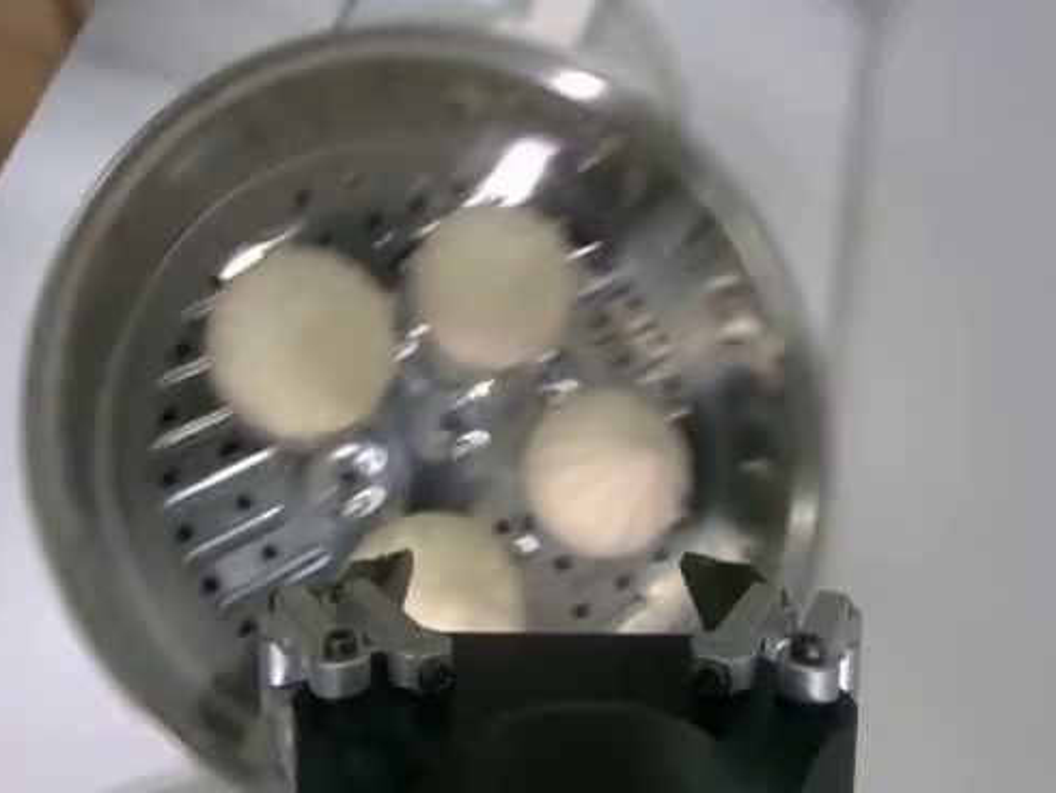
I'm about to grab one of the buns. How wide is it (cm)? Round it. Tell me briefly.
About 7 cm.
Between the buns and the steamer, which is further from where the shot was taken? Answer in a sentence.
The farther one is the buns.
